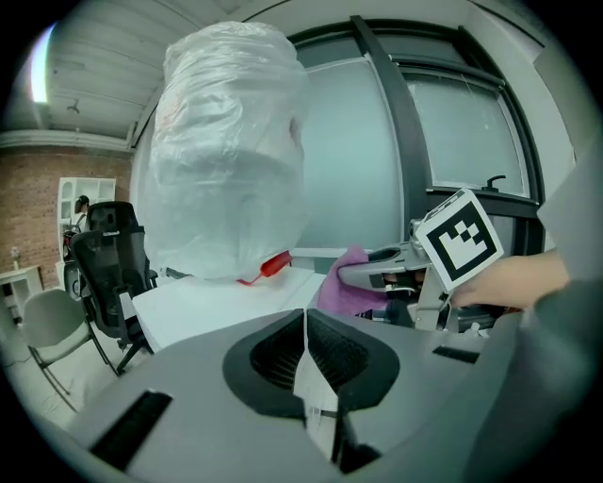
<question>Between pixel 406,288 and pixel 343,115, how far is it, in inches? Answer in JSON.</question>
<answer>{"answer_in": 33.1}</answer>
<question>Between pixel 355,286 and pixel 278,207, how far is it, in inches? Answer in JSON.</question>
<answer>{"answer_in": 5.7}</answer>
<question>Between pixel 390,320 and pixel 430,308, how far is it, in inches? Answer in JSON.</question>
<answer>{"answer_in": 26.5}</answer>
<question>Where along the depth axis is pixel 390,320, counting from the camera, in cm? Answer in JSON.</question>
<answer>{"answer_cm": 60.6}</answer>
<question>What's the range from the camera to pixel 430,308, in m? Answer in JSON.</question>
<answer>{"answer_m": 0.112}</answer>
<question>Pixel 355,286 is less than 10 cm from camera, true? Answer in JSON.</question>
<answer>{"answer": false}</answer>
